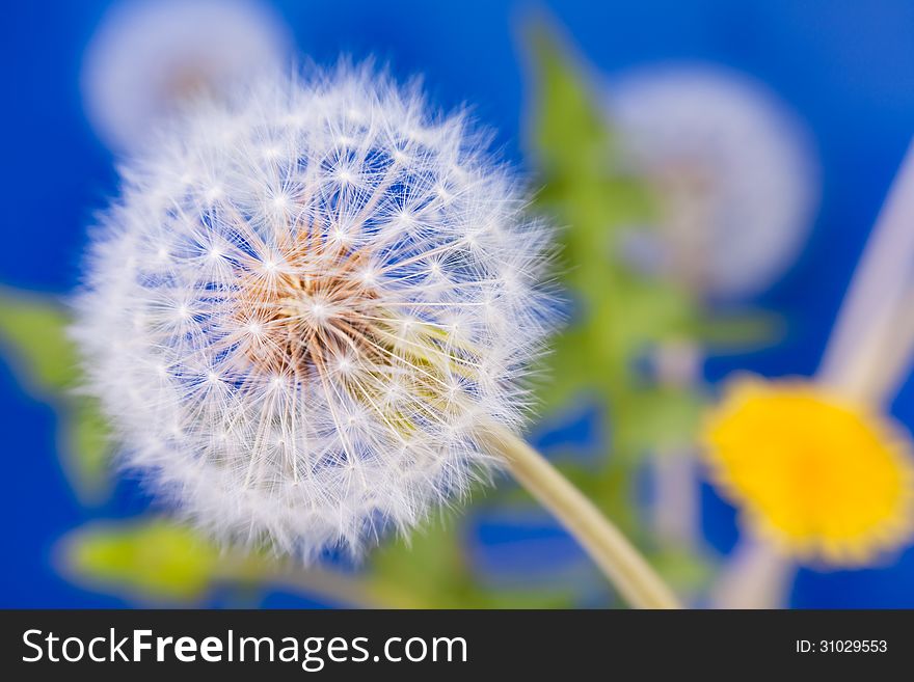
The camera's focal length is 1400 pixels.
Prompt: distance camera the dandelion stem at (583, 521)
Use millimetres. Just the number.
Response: 119

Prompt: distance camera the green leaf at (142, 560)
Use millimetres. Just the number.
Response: 177

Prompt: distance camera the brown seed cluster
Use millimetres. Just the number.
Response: 122

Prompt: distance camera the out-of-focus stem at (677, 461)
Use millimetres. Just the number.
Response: 216

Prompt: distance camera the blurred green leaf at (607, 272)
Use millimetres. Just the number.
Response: 179

